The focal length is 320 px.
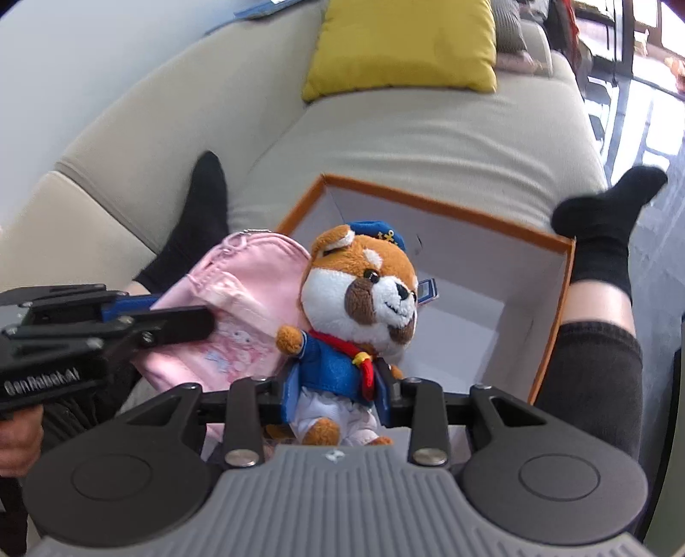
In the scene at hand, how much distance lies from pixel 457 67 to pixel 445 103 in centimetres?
9.8

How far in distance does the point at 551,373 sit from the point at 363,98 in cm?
59.8

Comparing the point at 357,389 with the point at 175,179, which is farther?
the point at 175,179

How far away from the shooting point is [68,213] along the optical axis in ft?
1.215

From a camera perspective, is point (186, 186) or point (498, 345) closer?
point (498, 345)

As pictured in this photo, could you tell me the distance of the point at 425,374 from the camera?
27.3 centimetres

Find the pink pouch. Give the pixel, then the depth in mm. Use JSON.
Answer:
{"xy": [239, 308], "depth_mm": 169}

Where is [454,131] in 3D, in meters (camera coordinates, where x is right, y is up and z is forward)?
(0.179, 0.247, 0.429)

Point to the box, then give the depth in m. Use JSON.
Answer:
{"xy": [449, 210], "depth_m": 0.222}

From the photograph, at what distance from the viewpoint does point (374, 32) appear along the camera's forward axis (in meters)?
0.531

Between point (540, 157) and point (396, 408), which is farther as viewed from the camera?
point (540, 157)

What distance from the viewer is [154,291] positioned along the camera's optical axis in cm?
41.2

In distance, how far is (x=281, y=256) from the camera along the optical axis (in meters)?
0.189

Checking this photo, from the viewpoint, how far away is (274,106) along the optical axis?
24.55 inches

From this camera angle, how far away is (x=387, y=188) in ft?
0.792

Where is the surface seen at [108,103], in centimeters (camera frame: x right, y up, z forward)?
(-53.7, 44.1, 51.0)

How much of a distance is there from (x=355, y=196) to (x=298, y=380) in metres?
0.188

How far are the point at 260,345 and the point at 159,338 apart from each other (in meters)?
0.057

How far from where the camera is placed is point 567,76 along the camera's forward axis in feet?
1.736
